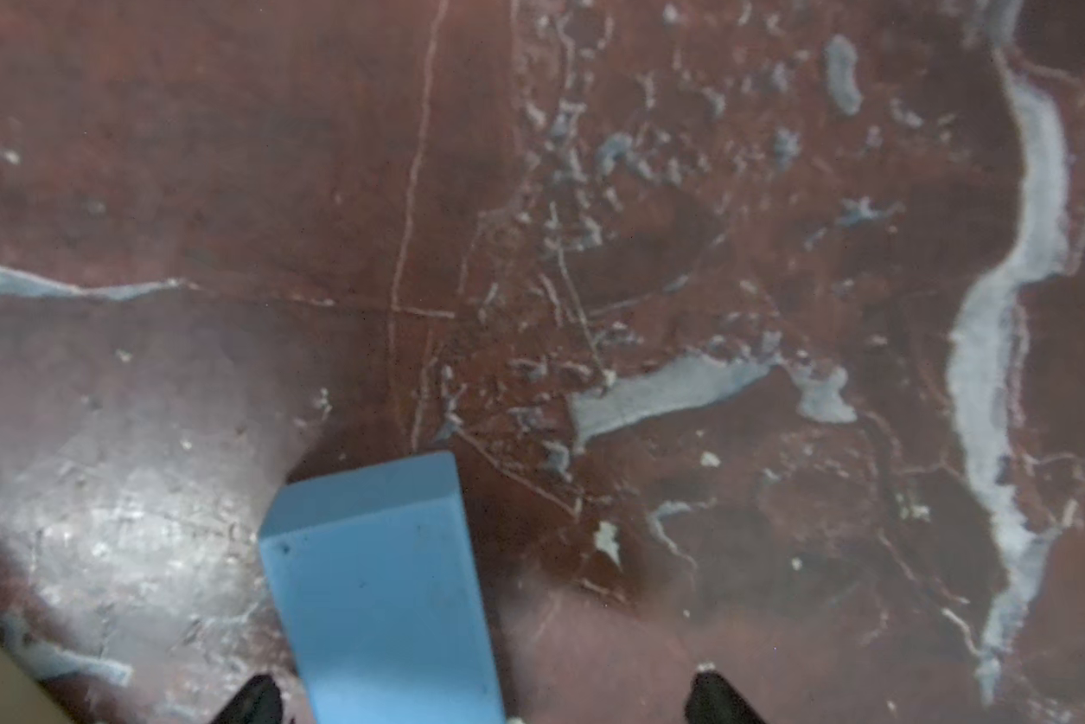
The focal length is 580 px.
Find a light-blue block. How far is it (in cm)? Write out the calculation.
Pixel: (366, 550)
Edge pixels: (303, 679), (489, 637)
Size in the image = sqrt((489 - 303)**2 + (679 - 637)**2) = 191 px
Real size ~ 2.9 cm
Depth = focal length * real size / size in the image = 580 * 2.9 / 191 = 8.8 cm
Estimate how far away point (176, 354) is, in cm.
8.7
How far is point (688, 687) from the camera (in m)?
0.11
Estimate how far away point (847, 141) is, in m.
0.09
